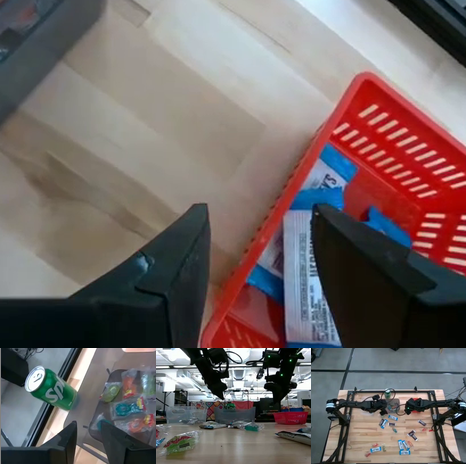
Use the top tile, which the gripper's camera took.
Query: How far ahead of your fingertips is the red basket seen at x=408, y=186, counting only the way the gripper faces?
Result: 11.8 centimeters.
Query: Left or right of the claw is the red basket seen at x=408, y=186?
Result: Right.
